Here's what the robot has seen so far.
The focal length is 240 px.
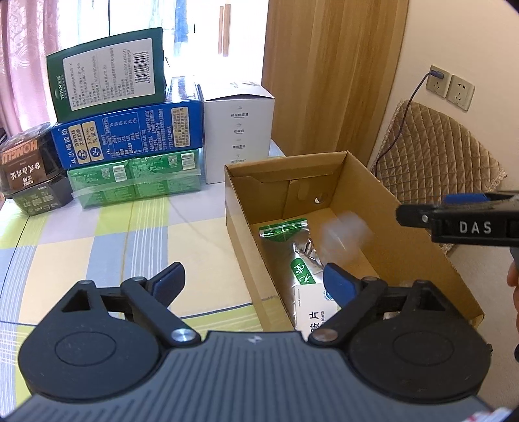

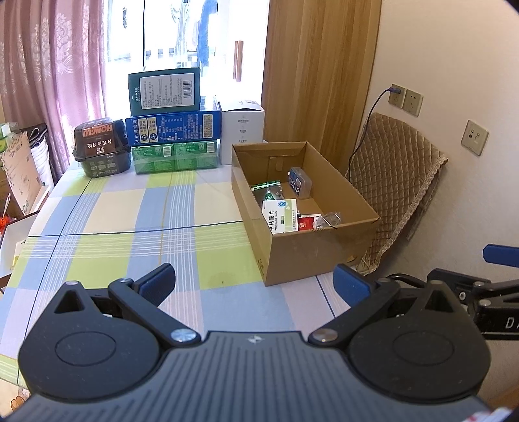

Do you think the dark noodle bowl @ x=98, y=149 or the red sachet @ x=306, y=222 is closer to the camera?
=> Comparing the dark noodle bowl @ x=98, y=149 with the red sachet @ x=306, y=222, the nearer to the camera is the red sachet.
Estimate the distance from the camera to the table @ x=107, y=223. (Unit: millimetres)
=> The distance from the camera to the table @ x=107, y=223 is 522 mm.
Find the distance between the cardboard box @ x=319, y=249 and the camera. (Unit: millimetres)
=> The cardboard box @ x=319, y=249 has a depth from the camera of 398 mm.
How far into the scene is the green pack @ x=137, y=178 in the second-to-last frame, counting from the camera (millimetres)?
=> The distance from the camera to the green pack @ x=137, y=178 in the second-to-last frame is 408 mm.
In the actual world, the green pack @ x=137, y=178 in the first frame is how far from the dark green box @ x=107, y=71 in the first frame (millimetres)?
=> The 3D distance between the green pack @ x=137, y=178 in the first frame and the dark green box @ x=107, y=71 in the first frame comes to 203 mm.
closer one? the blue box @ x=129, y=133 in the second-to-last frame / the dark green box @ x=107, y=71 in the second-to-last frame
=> In the comparison between the blue box @ x=129, y=133 in the second-to-last frame and the dark green box @ x=107, y=71 in the second-to-last frame, the closer to the camera is the dark green box.
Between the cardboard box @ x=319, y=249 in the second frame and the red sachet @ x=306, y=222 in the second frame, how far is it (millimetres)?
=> A straight line from the red sachet @ x=306, y=222 in the second frame to the cardboard box @ x=319, y=249 in the second frame would be 109 mm long.
